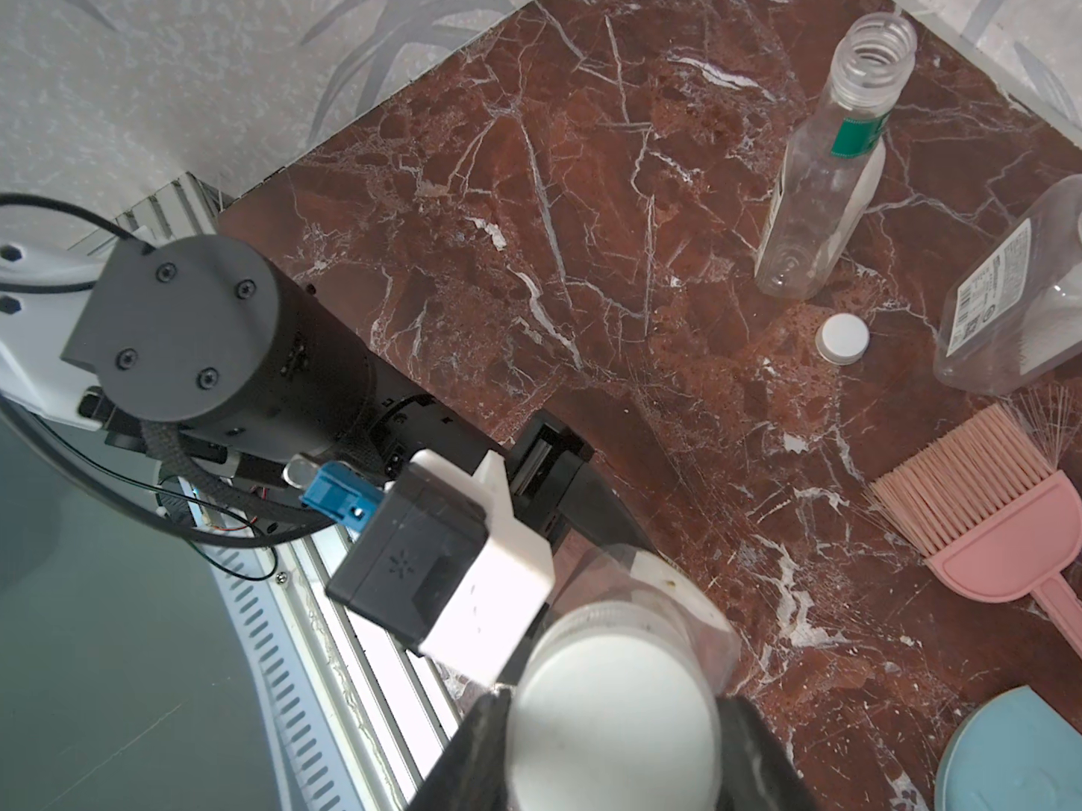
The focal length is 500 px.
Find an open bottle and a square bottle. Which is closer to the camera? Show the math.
Open bottle: pixel (824, 193), depth ≈ 33.2 cm
Square bottle: pixel (1047, 286), depth ≈ 30.1 cm
Comparison: 30.1 < 33.2
Answer: square bottle
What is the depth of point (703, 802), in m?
0.087
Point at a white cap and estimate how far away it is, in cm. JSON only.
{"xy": [613, 750], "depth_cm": 9.0}
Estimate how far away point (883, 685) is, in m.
0.368
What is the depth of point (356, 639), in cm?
42.2
